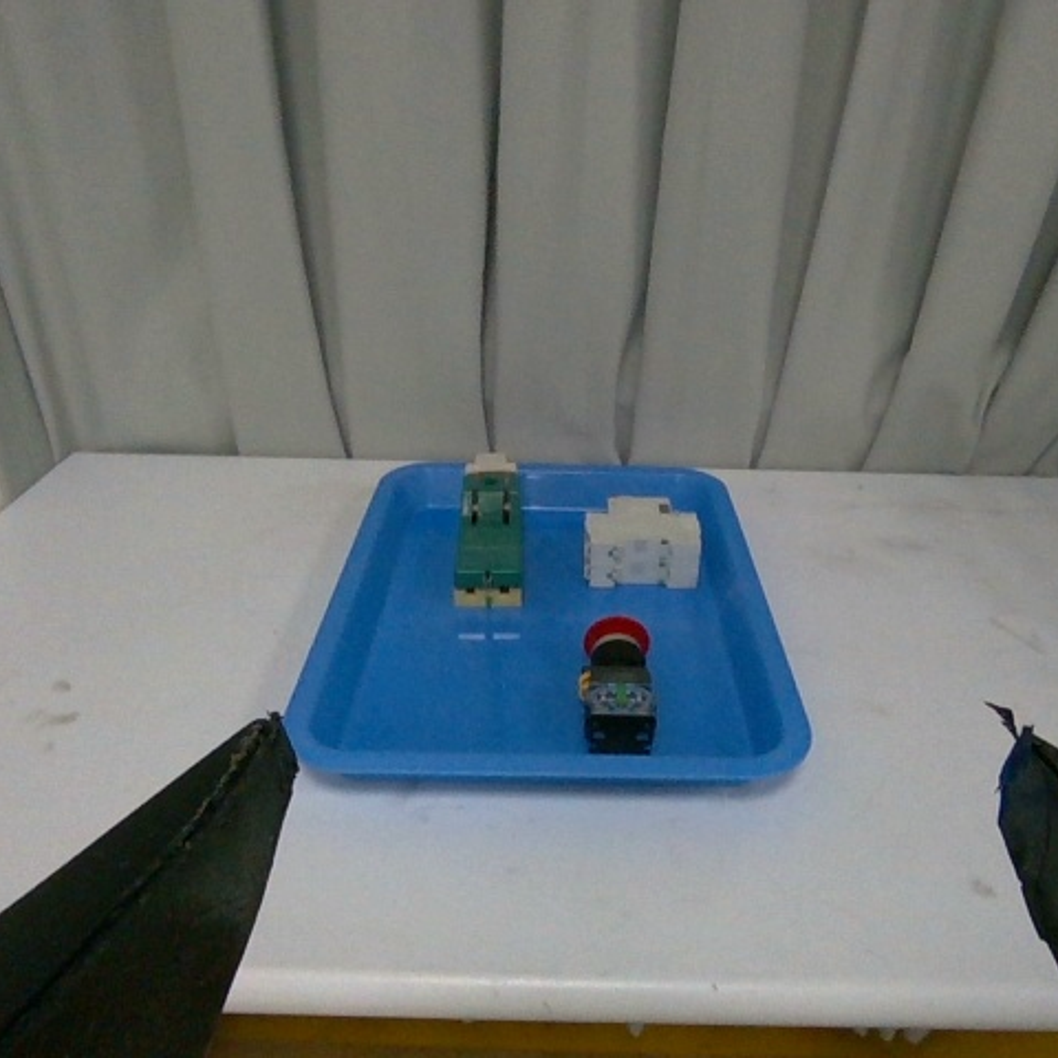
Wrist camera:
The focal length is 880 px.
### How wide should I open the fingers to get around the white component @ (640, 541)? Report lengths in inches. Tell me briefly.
Maybe 3.0 inches.

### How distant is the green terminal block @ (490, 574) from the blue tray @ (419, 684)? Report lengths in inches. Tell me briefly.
approx 3.5 inches

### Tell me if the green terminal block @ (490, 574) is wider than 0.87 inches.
yes

